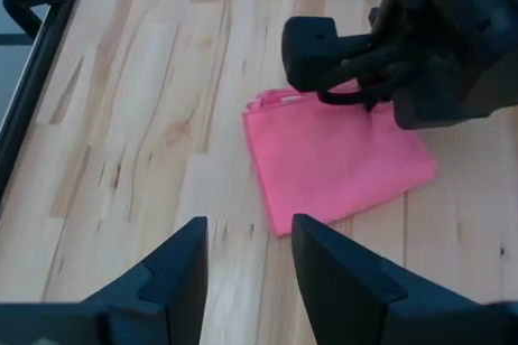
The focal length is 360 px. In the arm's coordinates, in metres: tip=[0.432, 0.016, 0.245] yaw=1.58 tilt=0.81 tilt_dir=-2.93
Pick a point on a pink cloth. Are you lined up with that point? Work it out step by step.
Pink cloth: pixel (339, 160)
Spot straight below the gripper: (283, 303)
Offset right in the picture ≈ 0.064 m
Offset up in the picture ≈ 0.128 m
Picture right, in the arm's axes = (cos(yaw), sin(yaw)) = (cos(1.58), sin(1.58)) = (-0.009, 1.000)
Picture up, in the arm's axes = (-sin(yaw), cos(yaw)) = (-1.000, -0.009)
Move = offset right · picture right + offset up · picture up = 0.064 · (-0.009, 1.000) + 0.128 · (-1.000, -0.009) = (-0.129, 0.063) m
New position = tip + move = (0.432, 0.016) + (-0.129, 0.063) = (0.303, 0.079) m
Distance to move = √((-0.129)² + 0.063²) = 0.144 m
Lined up (within 0.02 m)? 0.144 ≥ 0.02, so no
